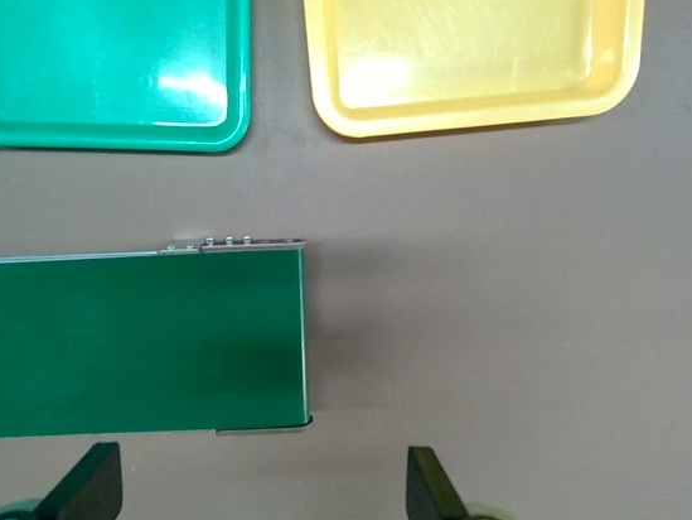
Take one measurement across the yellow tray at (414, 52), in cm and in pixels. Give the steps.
True span: about 26.4 cm
Opposite edges: (309, 56), (638, 56)
Apparent span = 638 - 309 = 329 px
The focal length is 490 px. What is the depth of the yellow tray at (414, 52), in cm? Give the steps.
Distance from the camera = focal length * true span / apparent span = 490 * 26.4 / 329 = 39.3 cm
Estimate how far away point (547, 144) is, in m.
0.427
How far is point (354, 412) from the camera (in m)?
0.480
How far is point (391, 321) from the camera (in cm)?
46.0
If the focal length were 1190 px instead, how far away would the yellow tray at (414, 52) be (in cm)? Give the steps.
Distance from the camera = focal length * true span / apparent span = 1190 * 26.4 / 329 = 95.5 cm
